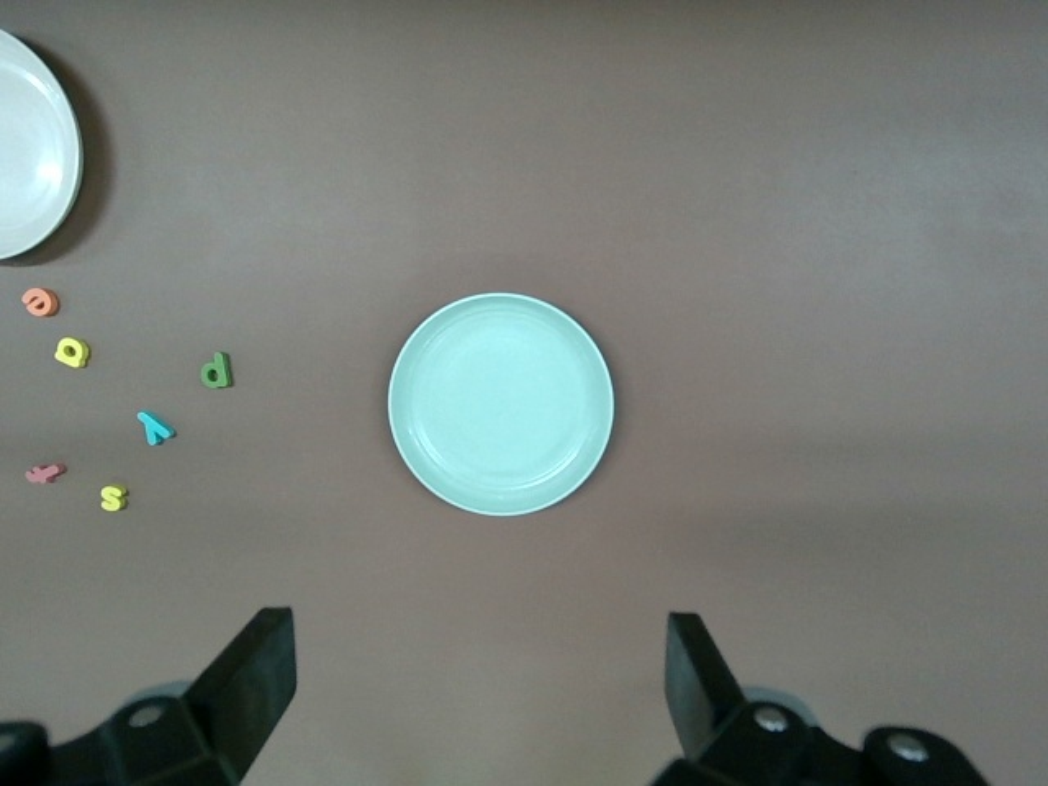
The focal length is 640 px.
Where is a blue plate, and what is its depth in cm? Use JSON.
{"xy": [500, 385], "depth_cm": 57.1}
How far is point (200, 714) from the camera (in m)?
0.112
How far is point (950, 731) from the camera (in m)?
0.605
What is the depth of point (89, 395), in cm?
59.6
